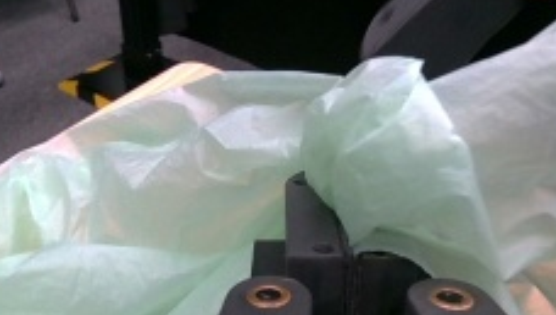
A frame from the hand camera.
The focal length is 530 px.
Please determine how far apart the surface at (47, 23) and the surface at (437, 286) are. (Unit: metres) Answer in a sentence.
My estimate is 2.24 meters.
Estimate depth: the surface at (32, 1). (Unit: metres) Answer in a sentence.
It's 2.20 meters away.
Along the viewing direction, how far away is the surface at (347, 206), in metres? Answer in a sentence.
It's about 0.09 meters away.
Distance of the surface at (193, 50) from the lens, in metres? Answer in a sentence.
That's 1.73 meters.
